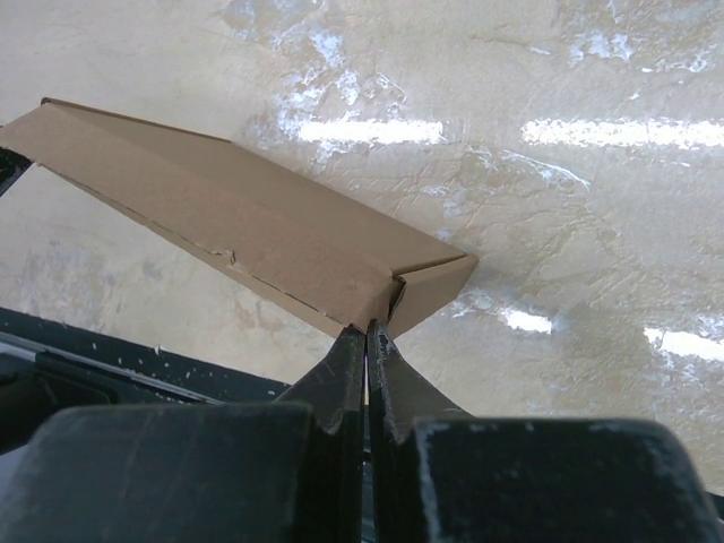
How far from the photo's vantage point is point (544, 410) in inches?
10.31

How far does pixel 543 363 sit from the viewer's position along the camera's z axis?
0.258m

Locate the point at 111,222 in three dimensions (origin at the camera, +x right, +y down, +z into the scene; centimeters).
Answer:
(-23.4, -5.0, 39.7)

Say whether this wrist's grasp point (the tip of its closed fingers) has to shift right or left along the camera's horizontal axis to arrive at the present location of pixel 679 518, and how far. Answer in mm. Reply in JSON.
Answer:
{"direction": "right", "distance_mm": 22}

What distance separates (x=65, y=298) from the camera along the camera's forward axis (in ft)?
1.446

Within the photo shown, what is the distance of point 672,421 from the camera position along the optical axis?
0.235m

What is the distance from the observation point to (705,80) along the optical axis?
0.685ft

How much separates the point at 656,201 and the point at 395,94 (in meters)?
0.157

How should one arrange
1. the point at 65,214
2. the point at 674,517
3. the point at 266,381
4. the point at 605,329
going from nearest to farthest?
1. the point at 674,517
2. the point at 605,329
3. the point at 266,381
4. the point at 65,214

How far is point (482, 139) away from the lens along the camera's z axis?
25.5 centimetres

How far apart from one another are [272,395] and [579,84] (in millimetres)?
294

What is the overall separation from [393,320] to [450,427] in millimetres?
136

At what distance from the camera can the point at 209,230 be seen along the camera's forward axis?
0.170m

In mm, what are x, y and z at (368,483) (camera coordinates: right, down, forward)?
(-1, 43, 93)

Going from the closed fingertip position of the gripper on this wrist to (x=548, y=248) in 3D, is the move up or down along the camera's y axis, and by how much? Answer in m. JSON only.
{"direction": "up", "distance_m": 0.035}

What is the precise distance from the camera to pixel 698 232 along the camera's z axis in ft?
0.716

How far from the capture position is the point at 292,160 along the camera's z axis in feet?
1.013

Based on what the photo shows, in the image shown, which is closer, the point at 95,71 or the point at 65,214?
the point at 95,71

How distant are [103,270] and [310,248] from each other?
33.4 cm

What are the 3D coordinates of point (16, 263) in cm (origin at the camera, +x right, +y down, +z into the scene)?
(-37.8, -1.6, 46.8)

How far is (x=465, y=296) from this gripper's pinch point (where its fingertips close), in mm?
136

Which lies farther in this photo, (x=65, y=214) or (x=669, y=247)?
(x=65, y=214)

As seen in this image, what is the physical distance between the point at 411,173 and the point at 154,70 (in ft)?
0.766

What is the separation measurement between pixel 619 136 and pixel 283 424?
0.819ft

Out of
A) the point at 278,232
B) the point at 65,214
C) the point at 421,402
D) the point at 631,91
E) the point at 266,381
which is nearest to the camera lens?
the point at 421,402

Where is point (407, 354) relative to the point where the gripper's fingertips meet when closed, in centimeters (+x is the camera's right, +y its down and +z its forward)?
(2.6, 3.2, 14.4)

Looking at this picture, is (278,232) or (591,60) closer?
(278,232)
